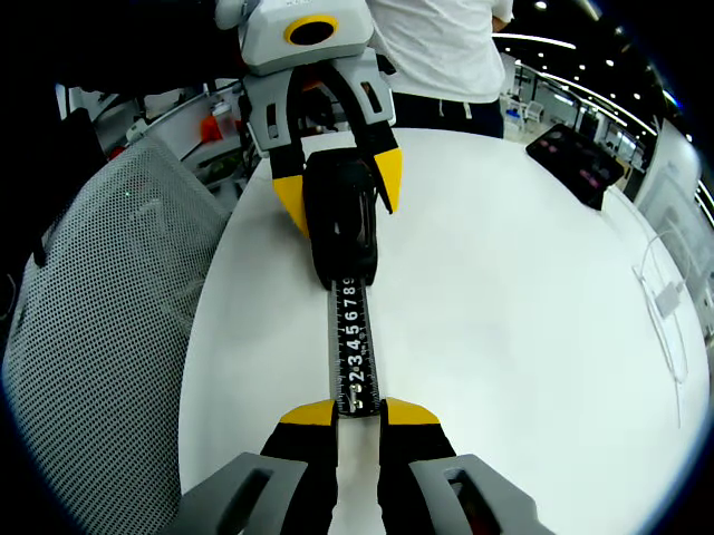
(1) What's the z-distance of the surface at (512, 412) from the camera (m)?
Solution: approximately 0.108 m
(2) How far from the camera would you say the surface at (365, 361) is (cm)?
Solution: approximately 13.2 cm
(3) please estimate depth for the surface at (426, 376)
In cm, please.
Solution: approximately 13.0 cm
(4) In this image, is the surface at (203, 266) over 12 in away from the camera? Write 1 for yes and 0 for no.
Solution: 0
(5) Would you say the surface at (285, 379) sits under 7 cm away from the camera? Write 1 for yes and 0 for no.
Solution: 0
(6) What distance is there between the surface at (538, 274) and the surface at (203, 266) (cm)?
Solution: approximately 34.4 cm
